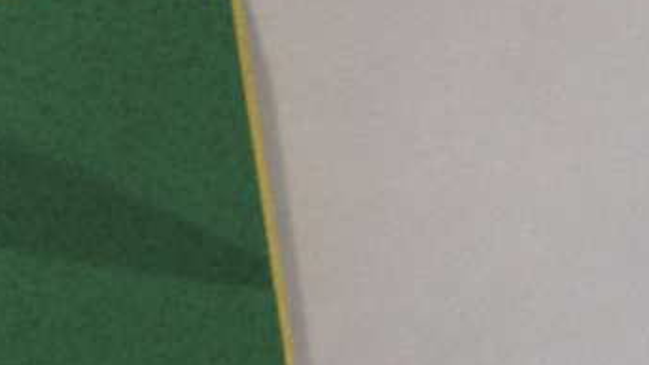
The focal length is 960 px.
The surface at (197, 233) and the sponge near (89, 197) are 1.9 cm apart.
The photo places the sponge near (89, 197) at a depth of 15.5 cm.
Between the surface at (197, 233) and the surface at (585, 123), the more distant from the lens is the surface at (585, 123).
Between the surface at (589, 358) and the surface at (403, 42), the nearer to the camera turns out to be the surface at (403, 42).
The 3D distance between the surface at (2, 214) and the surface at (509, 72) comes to 9.3 cm.
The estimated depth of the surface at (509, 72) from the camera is 17.8 cm.
